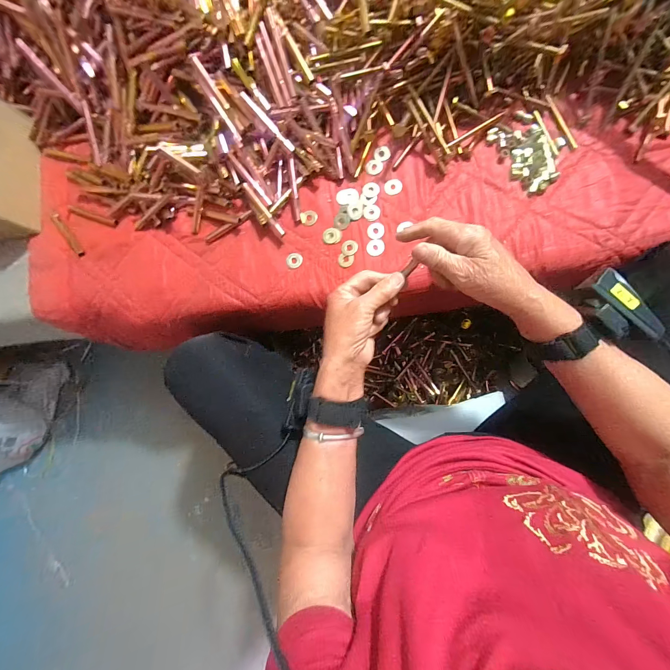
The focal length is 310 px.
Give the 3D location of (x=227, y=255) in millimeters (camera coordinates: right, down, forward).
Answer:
(-151, -112, 430)

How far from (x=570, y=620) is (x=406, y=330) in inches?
19.67

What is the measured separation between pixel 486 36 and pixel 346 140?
18.5 centimetres

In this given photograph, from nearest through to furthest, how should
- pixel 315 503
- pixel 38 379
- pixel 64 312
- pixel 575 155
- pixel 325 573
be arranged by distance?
1. pixel 325 573
2. pixel 315 503
3. pixel 575 155
4. pixel 64 312
5. pixel 38 379

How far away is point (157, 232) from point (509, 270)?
46.1 centimetres

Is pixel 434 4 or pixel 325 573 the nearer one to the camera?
pixel 325 573

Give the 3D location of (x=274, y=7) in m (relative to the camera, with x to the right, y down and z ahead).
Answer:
(-0.072, -0.390, 0.365)

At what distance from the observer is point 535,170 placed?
0.389 meters

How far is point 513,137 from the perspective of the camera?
15.47 inches

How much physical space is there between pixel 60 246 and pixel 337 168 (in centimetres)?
42.9

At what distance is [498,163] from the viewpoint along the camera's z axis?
1.321ft

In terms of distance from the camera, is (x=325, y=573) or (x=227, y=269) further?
(x=227, y=269)

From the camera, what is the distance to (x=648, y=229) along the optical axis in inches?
14.31

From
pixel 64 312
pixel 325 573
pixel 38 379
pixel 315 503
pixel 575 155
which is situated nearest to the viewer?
pixel 325 573

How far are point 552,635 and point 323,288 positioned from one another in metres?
0.365

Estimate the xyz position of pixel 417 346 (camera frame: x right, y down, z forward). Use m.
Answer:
(0.173, 0.025, 0.638)

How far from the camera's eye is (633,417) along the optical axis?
270 mm

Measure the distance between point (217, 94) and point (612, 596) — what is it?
0.595m

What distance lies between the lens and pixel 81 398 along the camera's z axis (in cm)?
88.9

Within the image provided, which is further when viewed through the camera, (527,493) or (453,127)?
(453,127)

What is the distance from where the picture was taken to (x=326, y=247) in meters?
0.420

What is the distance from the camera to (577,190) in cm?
38.3

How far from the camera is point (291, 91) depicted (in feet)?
1.275
